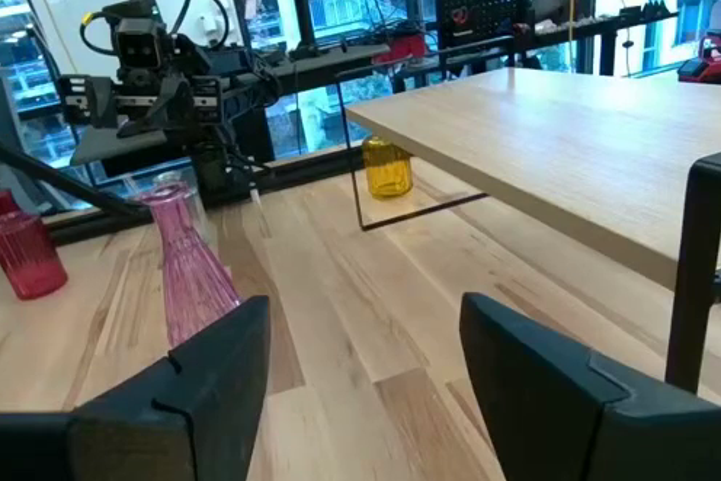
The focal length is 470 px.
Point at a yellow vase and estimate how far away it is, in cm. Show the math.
Location: (387, 160)
Endpoints: (366, 168), (409, 163)
Apparent span = √((409 - 366)² + (168 - 163)²) = 43 px
Physical span ≈ 5.8 cm
Depth = focal length × physical span / apparent span = 470 × 5.8 / 43 = 63.4 cm
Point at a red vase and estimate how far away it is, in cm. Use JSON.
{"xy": [18, 237], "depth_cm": 53.1}
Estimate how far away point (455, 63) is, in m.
2.31
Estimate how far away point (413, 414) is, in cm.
29.9
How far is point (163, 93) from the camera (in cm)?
51.3
